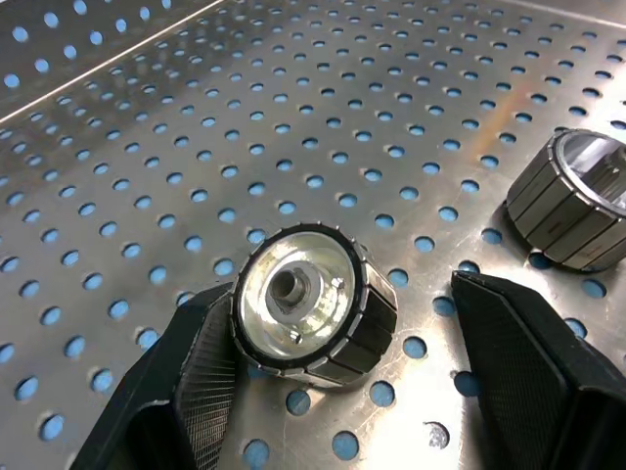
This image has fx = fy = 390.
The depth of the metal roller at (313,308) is 8.4 cm.
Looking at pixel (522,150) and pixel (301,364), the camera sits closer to pixel (301,364).
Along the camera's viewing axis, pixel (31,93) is 17.4 cm out.
